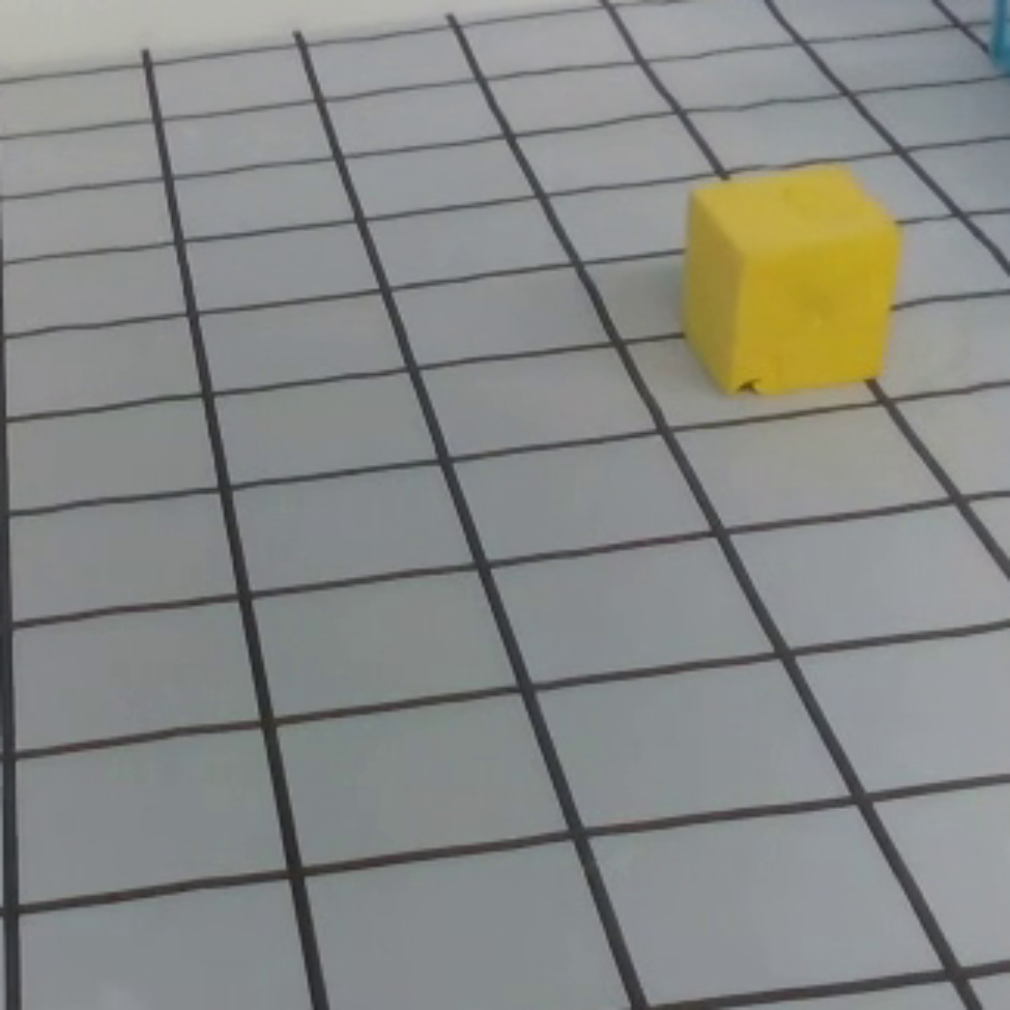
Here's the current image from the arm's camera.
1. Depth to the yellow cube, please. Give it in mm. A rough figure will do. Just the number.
430
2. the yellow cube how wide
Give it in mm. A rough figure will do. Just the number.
50
